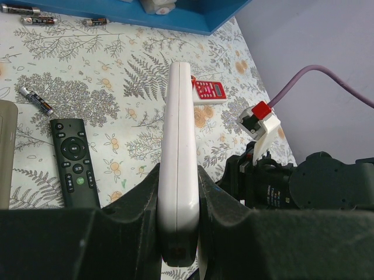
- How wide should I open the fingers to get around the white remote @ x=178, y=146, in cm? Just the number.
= 1.6
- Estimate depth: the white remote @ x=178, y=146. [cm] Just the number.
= 10.6
